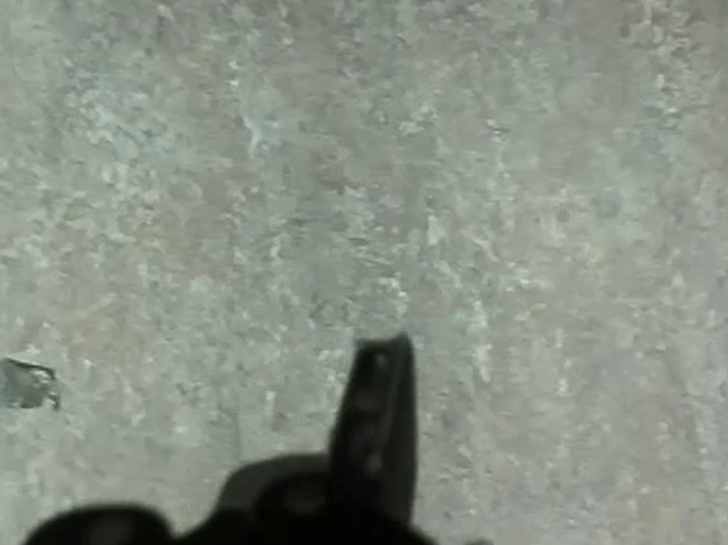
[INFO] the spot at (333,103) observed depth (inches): 36.0
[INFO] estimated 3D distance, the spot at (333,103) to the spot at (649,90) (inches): 10.0
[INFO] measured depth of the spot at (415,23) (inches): 34.5
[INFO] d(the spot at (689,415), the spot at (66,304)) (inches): 21.9
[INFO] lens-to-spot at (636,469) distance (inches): 36.8
